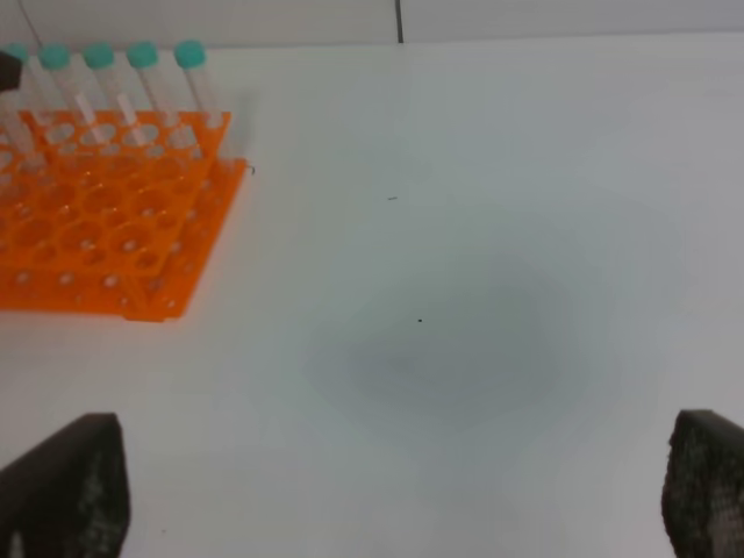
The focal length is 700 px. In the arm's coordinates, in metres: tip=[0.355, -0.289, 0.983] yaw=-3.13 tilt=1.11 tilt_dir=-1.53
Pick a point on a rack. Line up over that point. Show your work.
Rack: pixel (106, 222)
Going straight down, the gripper lands: below the picture
Error right in the picture ≈ -0.204 m
Error up in the picture ≈ 0.307 m
Picture right, in the arm's axes = (cos(yaw), sin(yaw)) = (cos(-3.13), sin(-3.13)) = (-1.000, -0.012)
Picture up, in the arm's axes = (-sin(yaw), cos(yaw)) = (0.012, -1.000)
Move = error right * picture right + error up * picture up = -0.204 * (-1.000, -0.012) + 0.307 * (0.012, -1.000) = (0.208, -0.305) m
Goal = tip + move = (0.355, -0.289) + (0.208, -0.305) = (0.563, -0.594) m
Distance to move = sqrt(0.208^2 + (-0.305)^2) = 0.369 m
Lined up before moving (within 0.02 m)? 0.369 >= 0.02, so no
